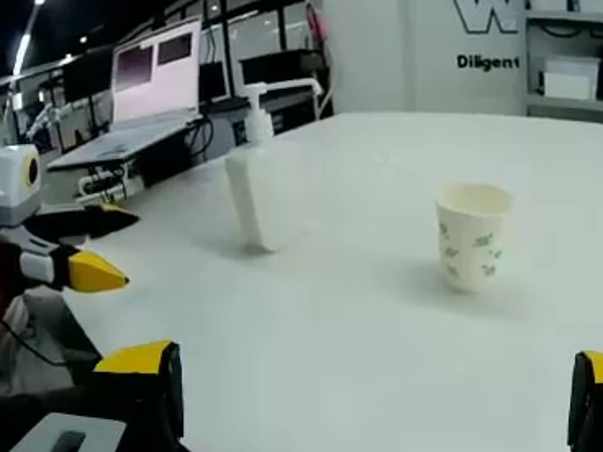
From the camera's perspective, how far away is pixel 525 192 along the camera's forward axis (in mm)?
433

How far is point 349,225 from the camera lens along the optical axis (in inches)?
17.19

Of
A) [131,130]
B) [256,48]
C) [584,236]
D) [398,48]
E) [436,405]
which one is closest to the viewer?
[436,405]

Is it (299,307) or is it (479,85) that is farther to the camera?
(479,85)

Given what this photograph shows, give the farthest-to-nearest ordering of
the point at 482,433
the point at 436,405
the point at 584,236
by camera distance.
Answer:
1. the point at 584,236
2. the point at 436,405
3. the point at 482,433

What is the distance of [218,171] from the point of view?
2.543 ft

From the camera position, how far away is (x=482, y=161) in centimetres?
58.6

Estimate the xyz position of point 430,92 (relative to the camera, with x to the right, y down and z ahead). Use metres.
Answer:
(1.152, -1.218, 2.834)

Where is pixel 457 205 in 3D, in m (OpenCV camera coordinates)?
(0.137, -0.017, 0.284)

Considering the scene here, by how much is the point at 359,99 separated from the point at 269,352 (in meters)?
3.065

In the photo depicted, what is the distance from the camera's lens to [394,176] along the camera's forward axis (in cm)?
57.8

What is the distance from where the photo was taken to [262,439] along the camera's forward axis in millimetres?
187

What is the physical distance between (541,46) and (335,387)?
308.4 cm

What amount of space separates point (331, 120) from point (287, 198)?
92.0 cm

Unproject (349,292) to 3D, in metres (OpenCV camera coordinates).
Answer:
(0.043, 0.061, 0.312)

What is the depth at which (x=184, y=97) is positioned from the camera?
2.403 ft

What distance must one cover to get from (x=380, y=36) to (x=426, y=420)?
9.923 ft

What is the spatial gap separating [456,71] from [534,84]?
0.732 m

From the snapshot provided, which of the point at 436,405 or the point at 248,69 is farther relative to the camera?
the point at 248,69

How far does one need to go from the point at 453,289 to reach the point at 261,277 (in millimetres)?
190

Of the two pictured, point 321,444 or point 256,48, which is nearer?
point 321,444

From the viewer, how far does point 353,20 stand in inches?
104.46

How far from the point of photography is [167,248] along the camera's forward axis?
0.452m
